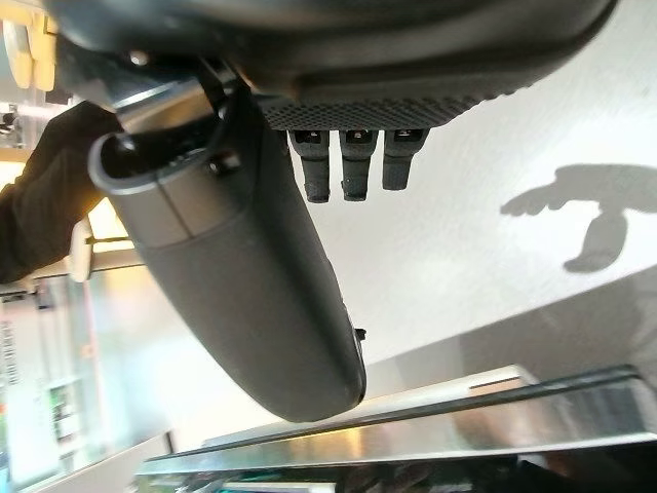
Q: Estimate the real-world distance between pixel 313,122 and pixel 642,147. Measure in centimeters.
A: 20.5 cm
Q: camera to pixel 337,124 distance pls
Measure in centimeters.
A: The camera is 8.2 cm from pixel 337,124.
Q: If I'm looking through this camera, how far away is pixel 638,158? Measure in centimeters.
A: Roughly 17.3 cm.
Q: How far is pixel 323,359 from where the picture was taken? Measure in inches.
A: Roughly 3.0 in.
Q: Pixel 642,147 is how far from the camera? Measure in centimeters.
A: Looks like 17.1 cm.
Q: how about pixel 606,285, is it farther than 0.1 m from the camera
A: yes
